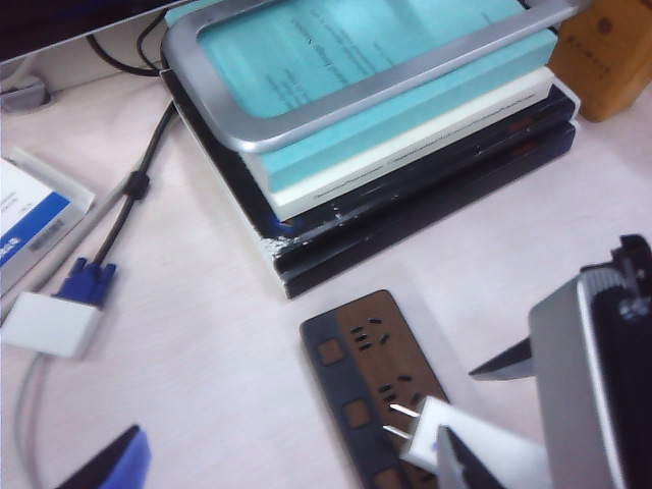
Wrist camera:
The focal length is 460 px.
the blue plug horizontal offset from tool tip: 178 mm left
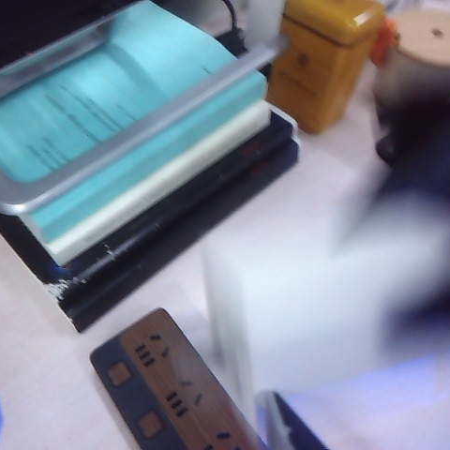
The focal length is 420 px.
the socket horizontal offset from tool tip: 10 mm right
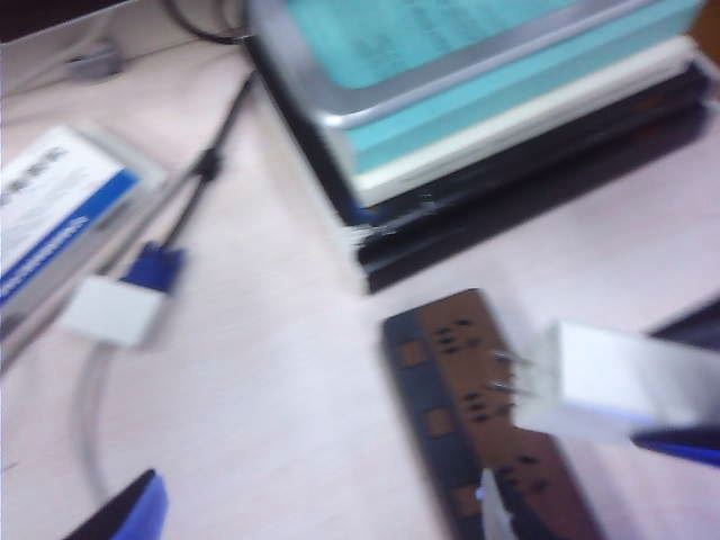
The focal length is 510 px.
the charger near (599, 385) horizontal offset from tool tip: 87 mm right
